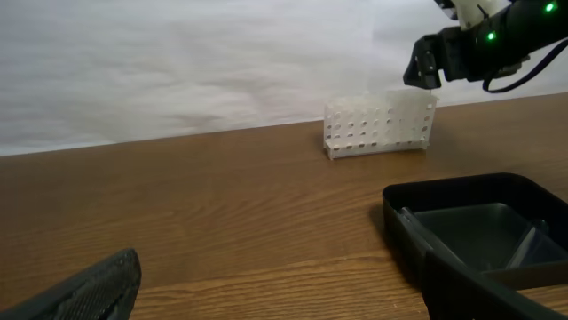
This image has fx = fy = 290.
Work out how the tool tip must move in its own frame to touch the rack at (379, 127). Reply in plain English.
The hand-frame displacement from the fingertips to the rack at (379, 127) is 0.157 m to the right, 0.088 m down and 0.387 m forward.
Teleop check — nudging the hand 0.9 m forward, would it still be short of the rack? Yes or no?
no
